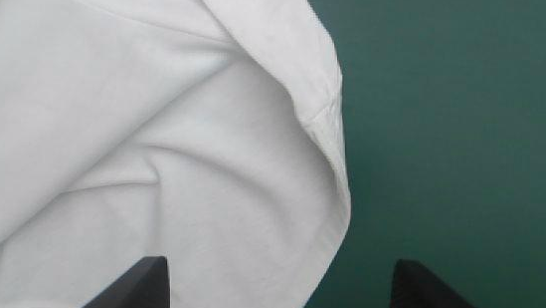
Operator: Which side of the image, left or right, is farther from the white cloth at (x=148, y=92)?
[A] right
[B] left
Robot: [A]
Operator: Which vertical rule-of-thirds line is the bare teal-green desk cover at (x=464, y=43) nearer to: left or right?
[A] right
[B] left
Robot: [A]
